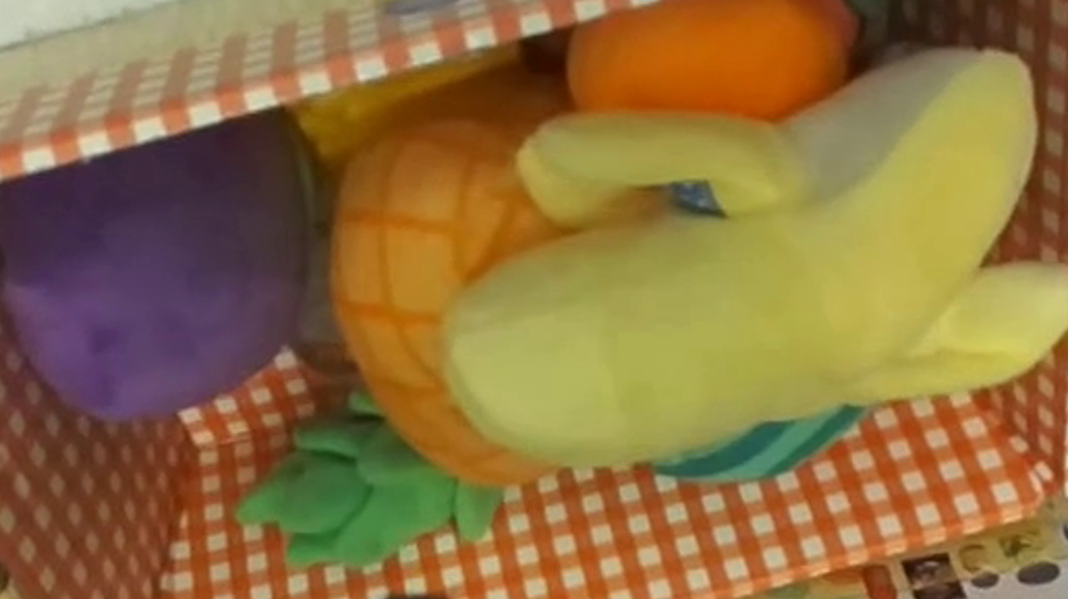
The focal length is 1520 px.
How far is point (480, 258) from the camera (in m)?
0.325
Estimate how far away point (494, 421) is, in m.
0.299
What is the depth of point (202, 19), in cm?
34.4
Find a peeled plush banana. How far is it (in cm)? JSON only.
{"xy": [757, 307], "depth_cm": 28.5}
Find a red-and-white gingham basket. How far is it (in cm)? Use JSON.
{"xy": [158, 112], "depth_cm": 28.2}
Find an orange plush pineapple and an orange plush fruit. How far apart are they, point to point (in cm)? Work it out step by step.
Orange plush pineapple: pixel (415, 255), depth ≈ 32.8 cm
Orange plush fruit: pixel (706, 54), depth ≈ 30.5 cm
Offset across the image ≈ 7.1 cm
Depth offset = 32.8 - 30.5 = 2.3 cm
Straight-line distance = sqrt(offset across the image^2 + depth offset^2) = sqrt(7.1^2 + 2.3^2) = 7.5 cm
